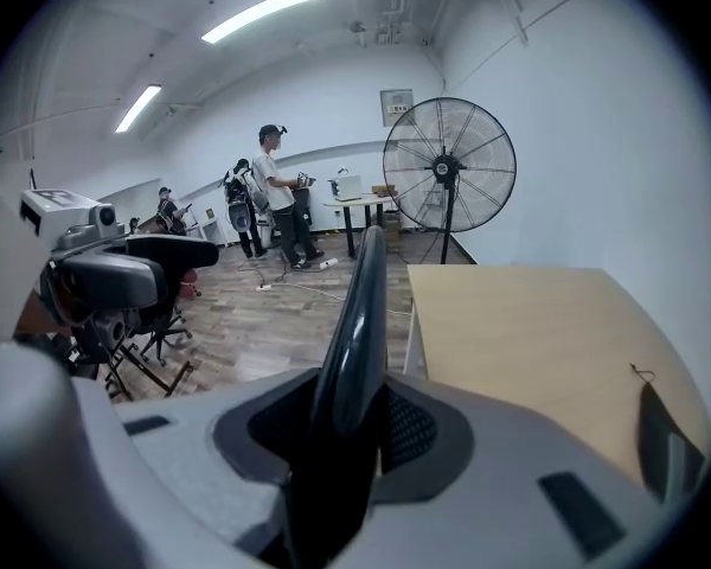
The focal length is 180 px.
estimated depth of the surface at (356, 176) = 1803 mm
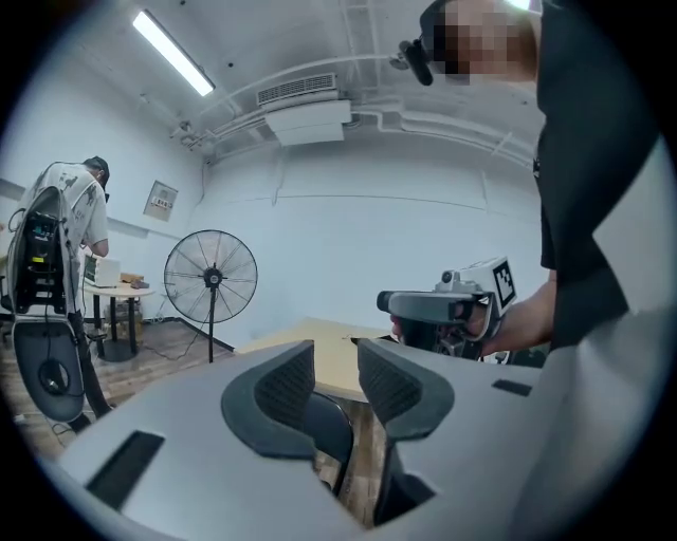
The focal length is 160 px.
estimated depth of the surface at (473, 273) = 176 mm
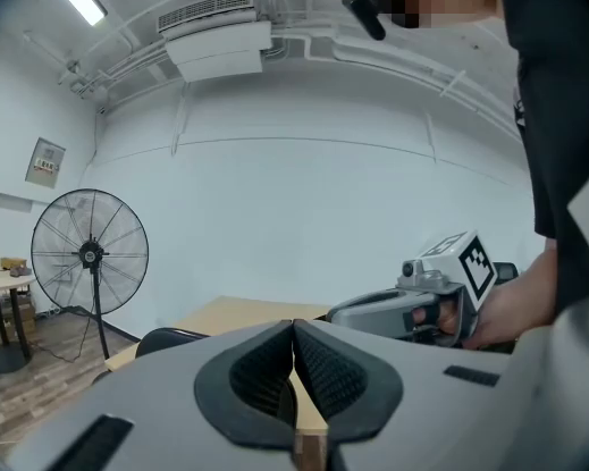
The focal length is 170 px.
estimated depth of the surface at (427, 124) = 1472 mm
